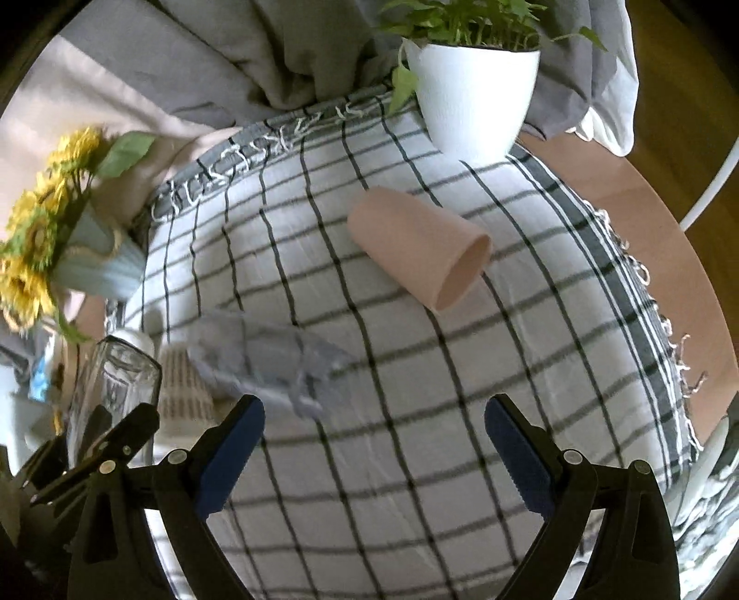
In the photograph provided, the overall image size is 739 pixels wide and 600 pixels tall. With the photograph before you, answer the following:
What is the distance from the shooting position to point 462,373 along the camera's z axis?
21.8 cm

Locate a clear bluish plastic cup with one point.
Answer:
[268, 360]

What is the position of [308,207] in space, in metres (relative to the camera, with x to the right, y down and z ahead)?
(-0.076, -0.128, 0.309)

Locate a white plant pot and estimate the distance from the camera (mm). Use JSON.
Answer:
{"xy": [471, 93], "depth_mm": 194}

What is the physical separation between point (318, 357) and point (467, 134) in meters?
0.276

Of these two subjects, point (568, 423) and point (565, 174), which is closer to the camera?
point (568, 423)

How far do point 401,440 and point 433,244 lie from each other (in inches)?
5.86

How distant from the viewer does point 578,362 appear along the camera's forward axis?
19.8 cm

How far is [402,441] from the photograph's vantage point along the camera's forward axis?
20.9cm

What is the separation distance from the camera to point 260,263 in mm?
296

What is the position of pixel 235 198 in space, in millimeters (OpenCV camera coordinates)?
(-198, -170, 349)

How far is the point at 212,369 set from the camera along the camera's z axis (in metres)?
0.187

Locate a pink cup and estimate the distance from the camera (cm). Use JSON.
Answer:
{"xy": [416, 247], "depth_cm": 19.3}

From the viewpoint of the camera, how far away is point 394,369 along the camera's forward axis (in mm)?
230

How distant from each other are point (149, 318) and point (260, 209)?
0.223 meters

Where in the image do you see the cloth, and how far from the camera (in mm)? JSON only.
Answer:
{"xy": [416, 369], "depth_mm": 227}

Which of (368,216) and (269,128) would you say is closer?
(368,216)

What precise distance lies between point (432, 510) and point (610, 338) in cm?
21.9

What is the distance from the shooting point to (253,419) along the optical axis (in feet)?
0.314

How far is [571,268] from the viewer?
0.740ft

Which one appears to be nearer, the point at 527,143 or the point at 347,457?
the point at 347,457

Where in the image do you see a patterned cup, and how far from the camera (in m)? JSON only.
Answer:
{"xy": [183, 397], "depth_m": 0.199}
